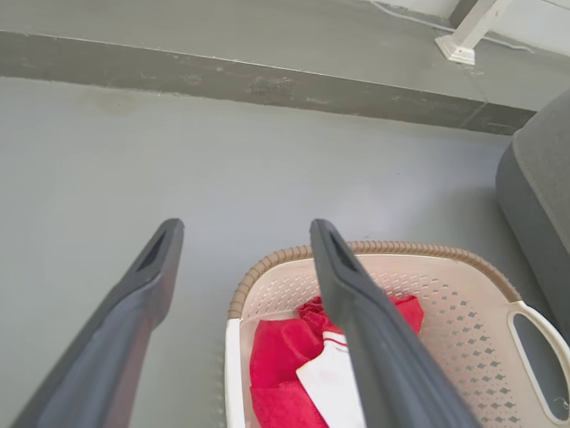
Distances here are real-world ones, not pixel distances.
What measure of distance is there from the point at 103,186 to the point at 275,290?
10.53 inches

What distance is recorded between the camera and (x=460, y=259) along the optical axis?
0.35 meters

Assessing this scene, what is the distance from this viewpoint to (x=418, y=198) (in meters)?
0.58

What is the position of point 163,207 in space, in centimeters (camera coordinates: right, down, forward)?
(-16.2, -0.9, 41.2)

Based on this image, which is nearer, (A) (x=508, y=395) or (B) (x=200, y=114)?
(A) (x=508, y=395)

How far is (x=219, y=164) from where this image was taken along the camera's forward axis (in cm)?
47.7

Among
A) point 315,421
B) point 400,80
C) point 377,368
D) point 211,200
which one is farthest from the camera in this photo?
point 400,80

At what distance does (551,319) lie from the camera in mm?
517

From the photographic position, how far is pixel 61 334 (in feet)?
0.99

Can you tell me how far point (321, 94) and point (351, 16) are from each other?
0.24 meters

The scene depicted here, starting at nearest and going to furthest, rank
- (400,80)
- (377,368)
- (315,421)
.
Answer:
(377,368) < (315,421) < (400,80)

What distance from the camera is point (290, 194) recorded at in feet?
1.62

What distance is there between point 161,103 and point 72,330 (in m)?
0.36

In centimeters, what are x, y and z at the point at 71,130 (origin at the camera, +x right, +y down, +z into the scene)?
(-30.5, -12.1, 41.7)

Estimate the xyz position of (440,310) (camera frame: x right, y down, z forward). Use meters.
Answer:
(0.171, 0.107, 0.386)

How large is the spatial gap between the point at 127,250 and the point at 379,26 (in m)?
0.67

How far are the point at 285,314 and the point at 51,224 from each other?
29.9 centimetres

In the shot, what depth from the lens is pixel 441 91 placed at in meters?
0.64

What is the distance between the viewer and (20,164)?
0.37m

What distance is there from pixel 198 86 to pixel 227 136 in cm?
9.9

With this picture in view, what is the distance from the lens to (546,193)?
489 mm

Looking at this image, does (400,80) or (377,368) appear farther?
(400,80)

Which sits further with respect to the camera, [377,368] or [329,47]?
[329,47]
